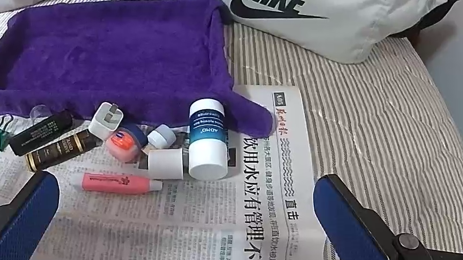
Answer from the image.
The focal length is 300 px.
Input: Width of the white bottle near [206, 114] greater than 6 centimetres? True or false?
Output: False
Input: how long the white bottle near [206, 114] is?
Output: I make the white bottle near [206, 114] about 8.1 centimetres.
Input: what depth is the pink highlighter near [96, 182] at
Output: That's 26.1 centimetres.
